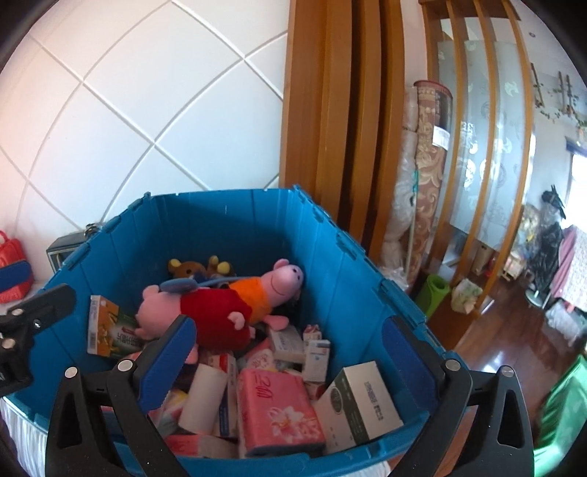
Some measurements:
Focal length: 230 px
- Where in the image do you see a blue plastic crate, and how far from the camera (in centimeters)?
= [228, 228], 58 centimeters
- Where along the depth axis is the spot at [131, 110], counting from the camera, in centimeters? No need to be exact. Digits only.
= 50
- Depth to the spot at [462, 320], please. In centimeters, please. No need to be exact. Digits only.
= 94
